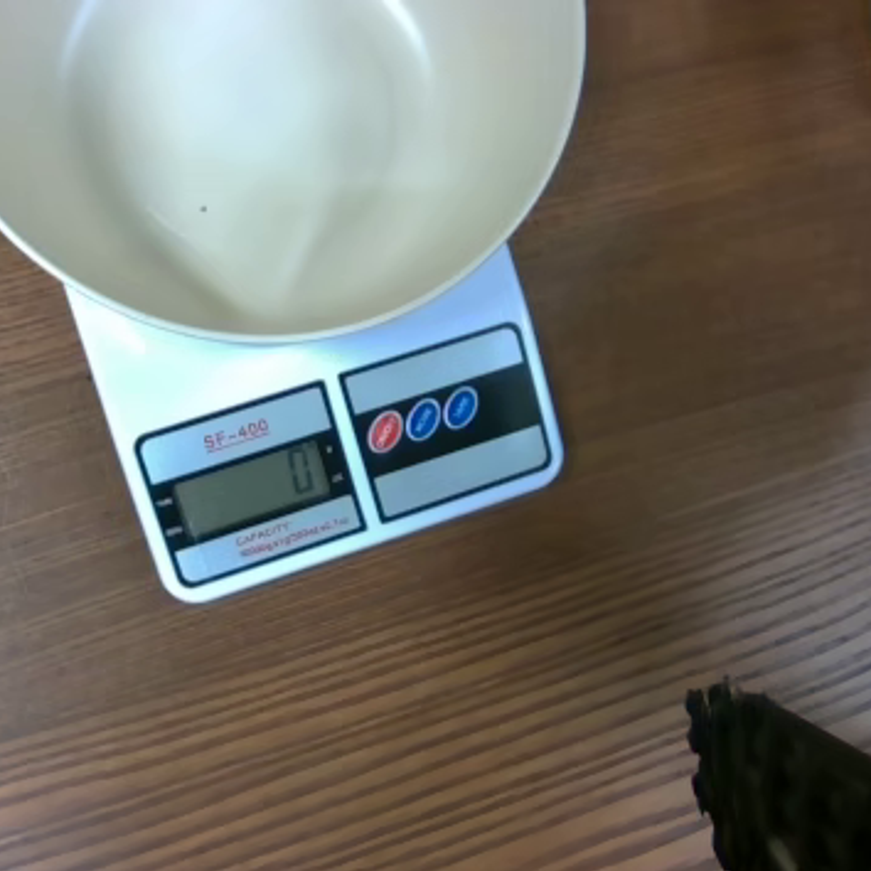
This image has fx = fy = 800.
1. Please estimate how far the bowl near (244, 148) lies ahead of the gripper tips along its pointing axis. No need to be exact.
20 cm.
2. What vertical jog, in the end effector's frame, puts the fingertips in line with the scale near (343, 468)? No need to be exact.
6 cm down.
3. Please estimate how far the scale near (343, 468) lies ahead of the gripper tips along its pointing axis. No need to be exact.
18 cm.
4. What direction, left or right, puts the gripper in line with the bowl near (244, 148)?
Left.
